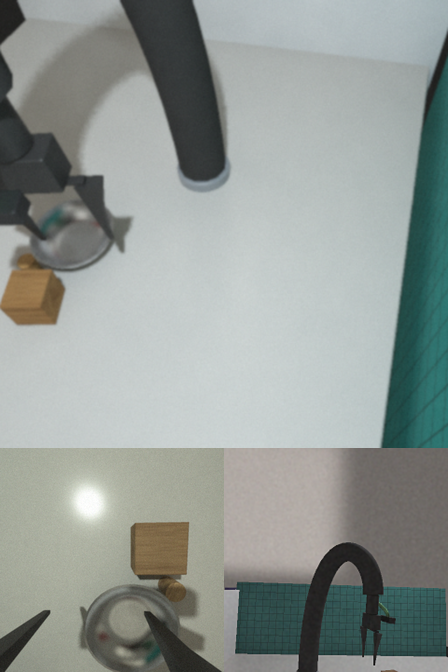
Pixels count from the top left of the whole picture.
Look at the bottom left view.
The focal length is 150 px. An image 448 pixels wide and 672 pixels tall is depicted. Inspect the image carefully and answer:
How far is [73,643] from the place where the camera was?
0.805 ft

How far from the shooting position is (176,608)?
0.233m

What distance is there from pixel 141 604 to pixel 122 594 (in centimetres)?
3.4

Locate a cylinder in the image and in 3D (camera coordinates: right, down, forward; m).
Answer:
(172, 589), at (0.075, 0.036, 0.191)

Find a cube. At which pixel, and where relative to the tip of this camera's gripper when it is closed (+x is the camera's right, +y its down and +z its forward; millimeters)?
(159, 548), offset (65, -63, 16)

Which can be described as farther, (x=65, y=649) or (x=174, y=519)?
(x=65, y=649)

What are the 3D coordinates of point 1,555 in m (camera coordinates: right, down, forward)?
(-0.165, -0.006, 0.232)

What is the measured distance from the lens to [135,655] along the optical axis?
0.229m

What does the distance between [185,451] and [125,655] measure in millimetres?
297

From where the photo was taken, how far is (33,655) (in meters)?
0.250

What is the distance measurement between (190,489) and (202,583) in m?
0.134

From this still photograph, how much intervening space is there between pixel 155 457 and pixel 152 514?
0.074 meters

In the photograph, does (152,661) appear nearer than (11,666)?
Yes

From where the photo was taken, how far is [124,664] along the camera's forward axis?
22.1cm

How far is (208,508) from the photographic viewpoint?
214 mm

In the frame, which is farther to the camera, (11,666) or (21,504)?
(11,666)

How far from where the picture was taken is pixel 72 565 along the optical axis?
230mm

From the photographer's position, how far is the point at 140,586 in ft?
0.644

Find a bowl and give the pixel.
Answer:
(127, 628)

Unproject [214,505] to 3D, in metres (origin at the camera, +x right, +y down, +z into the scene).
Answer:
(0.141, -0.075, 0.214)
